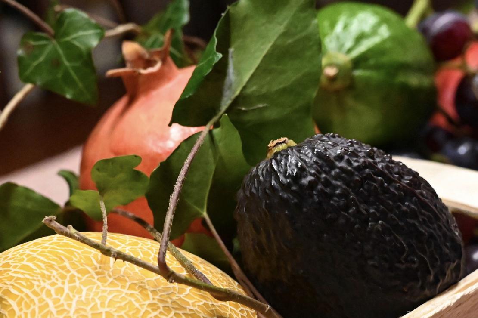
| estimated depth of the avocado stem @ (278, 145) | 30.8 cm. |
| farthest of the pomegranate and the plant stalk @ (156, 269) | The pomegranate. |
| depth at the dark avocado skin @ (343, 233) | 28.3 cm. |
